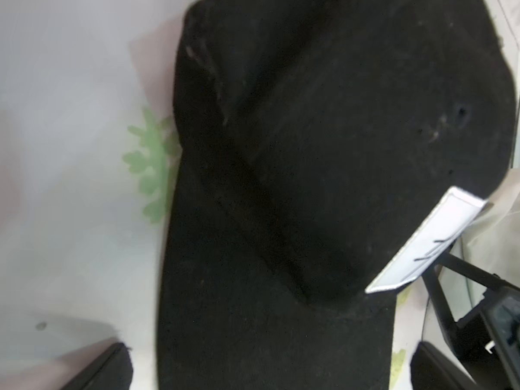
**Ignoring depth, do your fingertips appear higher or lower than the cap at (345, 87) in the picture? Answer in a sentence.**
The fingertips are lower in the picture.

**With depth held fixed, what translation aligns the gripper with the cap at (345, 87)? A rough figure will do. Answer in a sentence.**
Move the gripper 19mm to the right and 77mm up.

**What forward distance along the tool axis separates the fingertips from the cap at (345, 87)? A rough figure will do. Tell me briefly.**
18mm forward.

